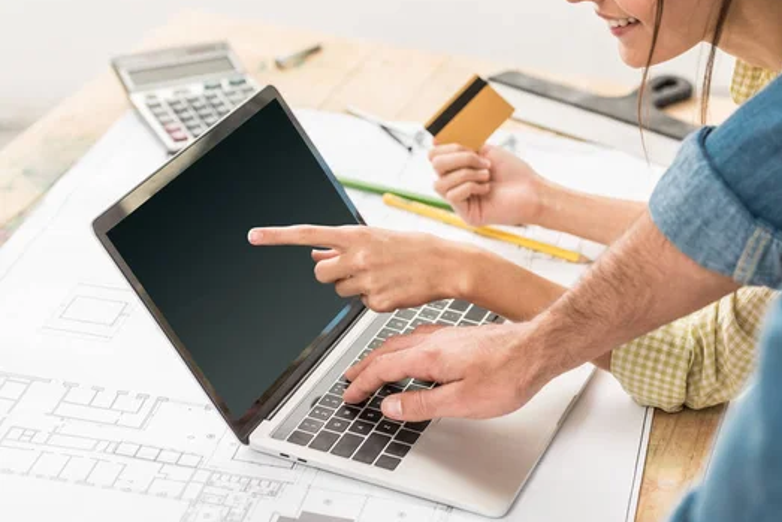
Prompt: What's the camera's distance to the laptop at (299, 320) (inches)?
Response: 46.7 inches

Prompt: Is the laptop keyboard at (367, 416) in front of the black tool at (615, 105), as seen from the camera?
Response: yes

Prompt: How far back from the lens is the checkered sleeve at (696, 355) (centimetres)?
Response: 119.7 centimetres

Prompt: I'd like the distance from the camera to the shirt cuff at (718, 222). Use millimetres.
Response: 970 millimetres

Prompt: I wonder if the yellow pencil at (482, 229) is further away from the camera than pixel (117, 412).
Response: yes

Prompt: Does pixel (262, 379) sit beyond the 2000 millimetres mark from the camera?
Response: no

